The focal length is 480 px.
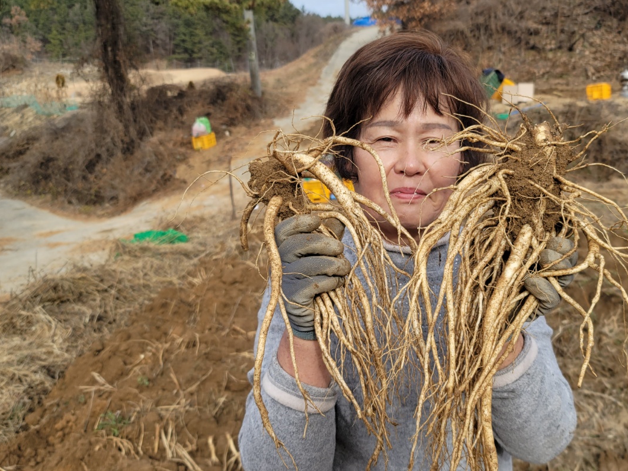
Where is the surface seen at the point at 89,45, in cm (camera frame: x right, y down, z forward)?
(-463, -394, 1053)

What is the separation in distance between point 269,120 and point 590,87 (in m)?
7.20

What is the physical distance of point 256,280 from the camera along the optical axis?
4135mm

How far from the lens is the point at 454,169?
1043 millimetres

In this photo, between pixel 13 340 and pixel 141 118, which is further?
pixel 141 118

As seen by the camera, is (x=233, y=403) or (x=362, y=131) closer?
(x=362, y=131)

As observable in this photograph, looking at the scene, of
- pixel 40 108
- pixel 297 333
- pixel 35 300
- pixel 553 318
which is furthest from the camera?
pixel 40 108

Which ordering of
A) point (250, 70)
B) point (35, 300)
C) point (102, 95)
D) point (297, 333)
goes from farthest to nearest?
1. point (250, 70)
2. point (102, 95)
3. point (35, 300)
4. point (297, 333)

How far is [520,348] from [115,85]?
10.8 meters

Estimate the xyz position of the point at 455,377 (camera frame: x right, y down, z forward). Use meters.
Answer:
(0.28, 0.28, 0.90)

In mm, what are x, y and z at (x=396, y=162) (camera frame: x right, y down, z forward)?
(179, -157, 1025)

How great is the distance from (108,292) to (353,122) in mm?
3565

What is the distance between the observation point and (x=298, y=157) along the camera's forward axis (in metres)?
1.08

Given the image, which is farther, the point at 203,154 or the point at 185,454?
the point at 203,154

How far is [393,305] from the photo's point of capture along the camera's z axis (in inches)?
37.6

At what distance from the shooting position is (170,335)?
11.2 ft

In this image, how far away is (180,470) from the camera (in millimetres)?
2203

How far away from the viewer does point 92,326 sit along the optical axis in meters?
3.65

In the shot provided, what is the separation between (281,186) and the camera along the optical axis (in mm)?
1084

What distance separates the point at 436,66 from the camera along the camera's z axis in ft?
3.43

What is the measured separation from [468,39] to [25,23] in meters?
16.7

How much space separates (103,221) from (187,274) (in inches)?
179

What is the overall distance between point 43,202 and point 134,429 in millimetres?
8809
